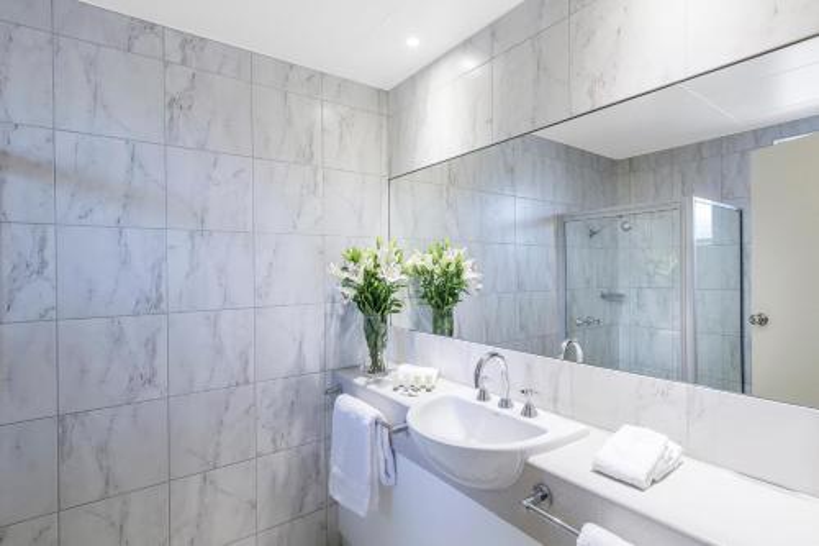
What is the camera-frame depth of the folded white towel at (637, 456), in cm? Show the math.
Edge pixels: (604, 442), (674, 470)
Actual size across the view ≈ 20.0 cm
Size in pixels = √((674 − 604)² + (470 − 442)²) = 75 px
Focal length ≈ 430 px
Depth = focal length × actual size ÷ size in pixels = 430 × 20.0 ÷ 75 = 114.7 cm
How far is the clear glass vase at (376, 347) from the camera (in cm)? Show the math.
Edge pixels: (375, 313), (375, 374)
Actual size across the view ≈ 31.2 cm
Size in pixels = 374 − 313 = 61 px
Depth = focal length × actual size ÷ size in pixels = 430 × 31.2 ÷ 61 = 219.9 cm
